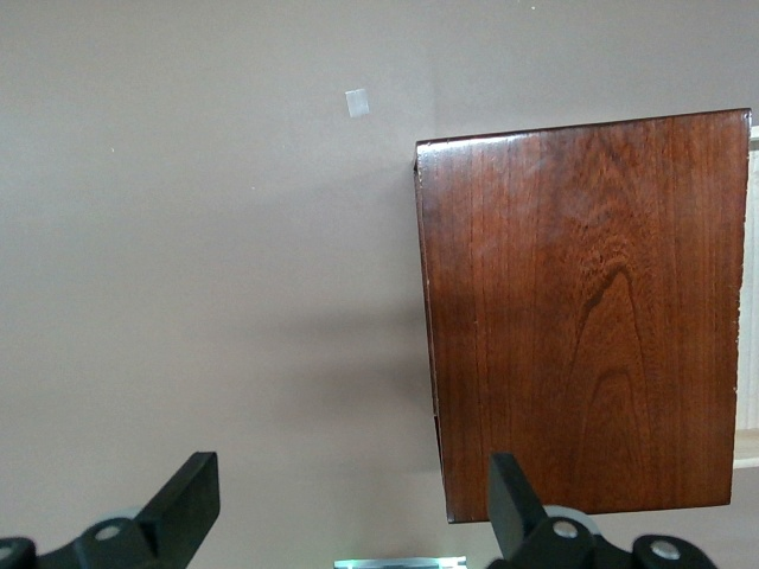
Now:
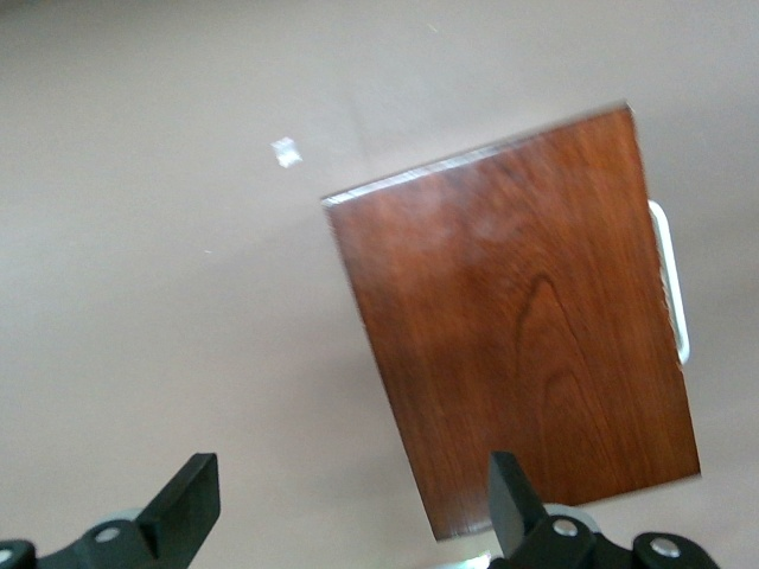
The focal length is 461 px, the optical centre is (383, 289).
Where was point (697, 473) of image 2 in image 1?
[727, 504]
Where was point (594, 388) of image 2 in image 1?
[645, 393]
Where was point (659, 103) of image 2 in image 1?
hidden
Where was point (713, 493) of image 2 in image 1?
[705, 534]
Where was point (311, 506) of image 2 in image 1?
[301, 473]
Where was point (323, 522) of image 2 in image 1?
[309, 491]
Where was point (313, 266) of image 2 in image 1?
[359, 225]
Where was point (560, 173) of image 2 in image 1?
[663, 165]
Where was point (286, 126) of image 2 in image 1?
[363, 76]
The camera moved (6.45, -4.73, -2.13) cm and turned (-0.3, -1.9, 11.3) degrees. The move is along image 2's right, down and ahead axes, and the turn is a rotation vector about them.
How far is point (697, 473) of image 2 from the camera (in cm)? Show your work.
Same point in image 1: (727, 504)
Lens distortion: small
Corrected for the turn = (727, 504) rotated by (0.3, 1.9, -11.3) degrees = (787, 432)
Parallax in x = 787 - 697 = 90 px
Pixels from centre = 787 - 383 = 404 px
Depth = (focal length * move right - pixels from centre * move ahead) / parallax = (461 * 6.45 - 404 * (-2.13)) / 90 = (2973.45 - (-860.52)) / 90 = 3833.97 / 90 = 42.6 cm
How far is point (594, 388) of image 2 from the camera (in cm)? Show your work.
Same point in image 1: (645, 393)
Lens distortion: small
Corrected for the turn = (645, 393) rotated by (0.3, 1.9, -11.3) degrees = (681, 337)
Parallax in x = 681 - 594 = 87 px
Pixels from centre = 681 - 383 = 298 px
Depth = (focal length * move right - pixels from centre * move ahead) / parallax = (461 * 6.45 - 298 * (-2.13)) / 87 = (2973.45 - (-634.74)) / 87 = 3608.19 / 87 = 41.5 cm
